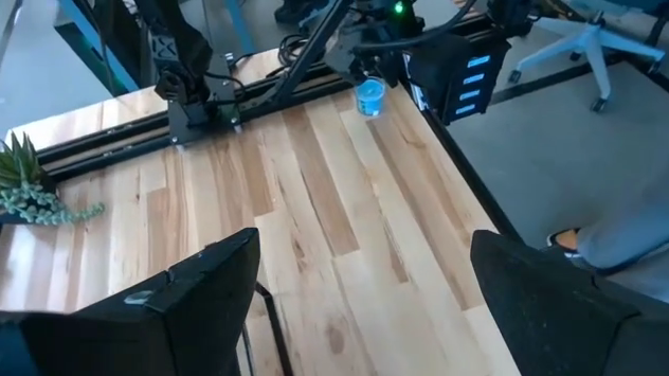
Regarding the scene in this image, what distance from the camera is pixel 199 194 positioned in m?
0.551

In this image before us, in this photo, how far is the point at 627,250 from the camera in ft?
3.348

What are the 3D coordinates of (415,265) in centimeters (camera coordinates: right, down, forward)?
(10.6, 10.1, 44.5)

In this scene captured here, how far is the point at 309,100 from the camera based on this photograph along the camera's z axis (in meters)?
0.634

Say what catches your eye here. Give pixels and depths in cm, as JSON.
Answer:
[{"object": "thin frame rod", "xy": [276, 334], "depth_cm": 42.1}]

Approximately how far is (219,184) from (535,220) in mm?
1277

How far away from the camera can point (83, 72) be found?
2224 millimetres

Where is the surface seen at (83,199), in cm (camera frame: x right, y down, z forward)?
(-42.3, 2.0, 57.4)

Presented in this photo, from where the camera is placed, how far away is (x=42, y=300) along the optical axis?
0.483 metres

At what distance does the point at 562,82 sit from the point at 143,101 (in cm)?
191.4

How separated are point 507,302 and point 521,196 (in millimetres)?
1521

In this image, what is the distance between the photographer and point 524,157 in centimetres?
152.0

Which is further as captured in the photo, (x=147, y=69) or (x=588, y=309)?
(x=147, y=69)

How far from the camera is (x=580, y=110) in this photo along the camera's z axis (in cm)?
162.6

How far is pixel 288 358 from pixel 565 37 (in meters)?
2.048

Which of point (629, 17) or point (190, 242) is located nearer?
point (190, 242)

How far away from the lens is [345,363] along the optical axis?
1.291 feet

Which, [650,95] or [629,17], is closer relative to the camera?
[650,95]
